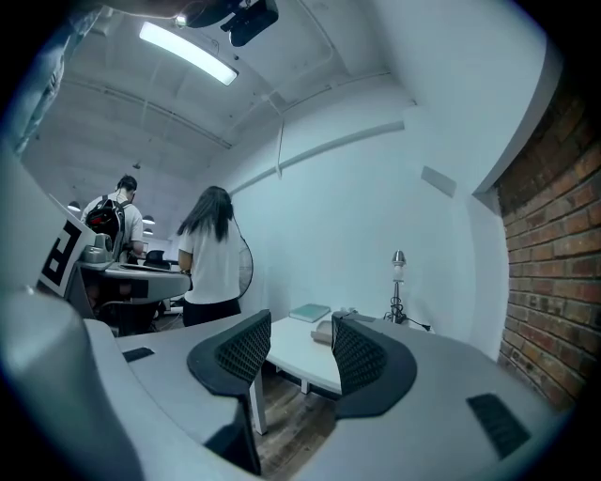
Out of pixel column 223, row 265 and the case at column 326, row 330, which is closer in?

case at column 326, row 330

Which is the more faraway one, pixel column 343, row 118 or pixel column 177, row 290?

pixel column 343, row 118

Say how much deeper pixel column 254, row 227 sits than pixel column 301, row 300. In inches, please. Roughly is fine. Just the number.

19

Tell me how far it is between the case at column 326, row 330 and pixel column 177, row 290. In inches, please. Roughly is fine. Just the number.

23

